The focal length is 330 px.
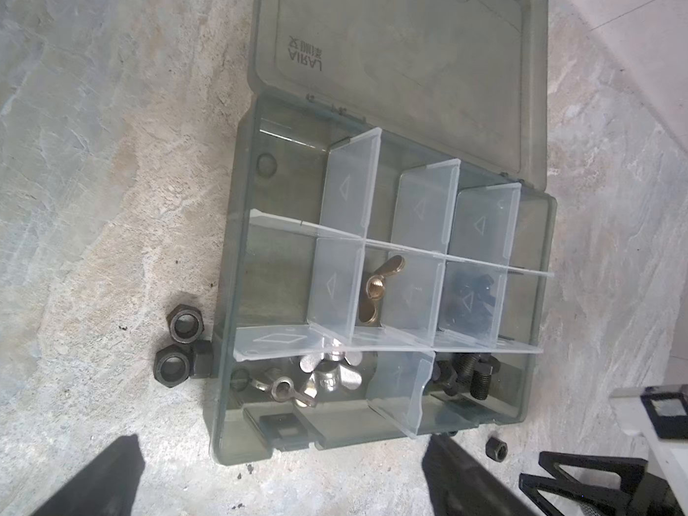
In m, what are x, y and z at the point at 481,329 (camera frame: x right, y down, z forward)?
(0.113, 0.057, 0.307)

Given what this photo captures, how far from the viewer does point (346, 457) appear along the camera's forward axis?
0.285 meters

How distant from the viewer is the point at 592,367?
0.536 metres

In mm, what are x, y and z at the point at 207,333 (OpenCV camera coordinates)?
(-92, 48, 207)

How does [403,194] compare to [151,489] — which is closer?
[151,489]

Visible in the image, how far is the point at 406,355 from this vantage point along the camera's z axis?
0.270 m

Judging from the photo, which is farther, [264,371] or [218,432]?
[264,371]

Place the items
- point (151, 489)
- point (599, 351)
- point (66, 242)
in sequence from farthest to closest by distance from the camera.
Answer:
1. point (599, 351)
2. point (151, 489)
3. point (66, 242)

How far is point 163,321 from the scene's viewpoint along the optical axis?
7.50 inches

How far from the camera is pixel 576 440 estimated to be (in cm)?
52.5

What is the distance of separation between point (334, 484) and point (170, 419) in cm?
15.5

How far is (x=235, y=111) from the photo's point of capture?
210 millimetres

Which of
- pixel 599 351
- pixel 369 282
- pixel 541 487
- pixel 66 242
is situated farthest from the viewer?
pixel 599 351

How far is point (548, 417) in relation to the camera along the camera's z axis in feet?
1.565

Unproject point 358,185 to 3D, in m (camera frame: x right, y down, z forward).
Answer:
(0.007, -0.044, 0.222)

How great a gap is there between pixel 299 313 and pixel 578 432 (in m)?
0.488

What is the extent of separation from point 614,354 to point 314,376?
1.739 ft

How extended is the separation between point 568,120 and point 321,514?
48.4cm

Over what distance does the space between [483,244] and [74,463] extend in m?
0.336

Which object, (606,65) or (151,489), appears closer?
(151,489)

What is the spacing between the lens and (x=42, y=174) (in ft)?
0.490

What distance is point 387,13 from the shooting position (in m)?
0.281

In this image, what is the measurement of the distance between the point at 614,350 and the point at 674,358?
0.253 meters
